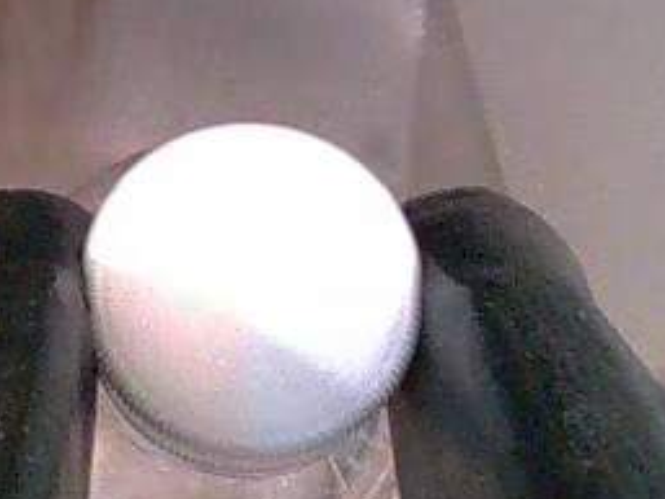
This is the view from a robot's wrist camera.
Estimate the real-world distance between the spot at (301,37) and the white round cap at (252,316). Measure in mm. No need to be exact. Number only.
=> 839
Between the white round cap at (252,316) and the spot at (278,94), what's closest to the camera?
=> white round cap at (252,316)
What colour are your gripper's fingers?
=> My gripper's fingers are black.
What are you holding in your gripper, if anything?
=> I'm holding a round white object that looks like a cap or lid.
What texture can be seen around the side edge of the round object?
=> The side edge has fine ridges.
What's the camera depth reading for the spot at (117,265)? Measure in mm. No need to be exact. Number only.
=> 84
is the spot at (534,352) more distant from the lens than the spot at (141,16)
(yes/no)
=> No.
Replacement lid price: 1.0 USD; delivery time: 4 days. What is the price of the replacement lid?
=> 1.0 USD
